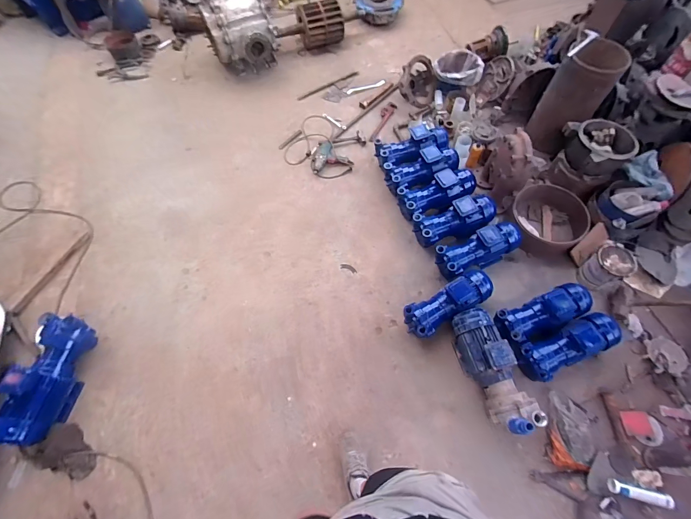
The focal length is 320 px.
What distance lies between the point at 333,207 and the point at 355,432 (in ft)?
4.37

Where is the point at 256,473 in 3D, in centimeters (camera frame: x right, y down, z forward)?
(-40.0, 96.6, 143.1)

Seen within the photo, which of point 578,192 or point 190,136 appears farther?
point 190,136

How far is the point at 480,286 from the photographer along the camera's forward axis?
1.64 m

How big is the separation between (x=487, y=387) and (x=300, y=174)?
169.6 cm

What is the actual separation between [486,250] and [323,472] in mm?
1395

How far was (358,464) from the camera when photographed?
1.34m

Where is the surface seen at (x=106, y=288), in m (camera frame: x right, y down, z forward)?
(-1.355, 0.169, 1.842)

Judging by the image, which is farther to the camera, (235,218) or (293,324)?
(235,218)

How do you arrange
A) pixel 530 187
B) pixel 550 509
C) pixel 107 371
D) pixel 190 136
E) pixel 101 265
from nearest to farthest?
pixel 550 509 < pixel 107 371 < pixel 101 265 < pixel 530 187 < pixel 190 136

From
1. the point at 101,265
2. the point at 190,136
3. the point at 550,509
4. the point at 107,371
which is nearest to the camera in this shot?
the point at 550,509

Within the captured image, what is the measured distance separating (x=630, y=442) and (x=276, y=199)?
7.441 feet

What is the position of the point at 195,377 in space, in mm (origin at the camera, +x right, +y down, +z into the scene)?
(-756, 592, 1612)

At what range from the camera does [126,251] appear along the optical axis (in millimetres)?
1965

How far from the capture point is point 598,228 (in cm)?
199.5

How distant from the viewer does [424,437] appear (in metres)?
1.47

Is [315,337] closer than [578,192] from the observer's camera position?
Yes

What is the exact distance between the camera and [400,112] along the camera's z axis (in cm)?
259.3

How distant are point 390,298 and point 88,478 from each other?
64.46 inches

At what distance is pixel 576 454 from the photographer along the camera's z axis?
54.07 inches

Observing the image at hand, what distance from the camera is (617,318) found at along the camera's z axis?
1.76m

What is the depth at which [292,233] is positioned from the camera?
1.93 m

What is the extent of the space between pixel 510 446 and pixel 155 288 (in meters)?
1.99
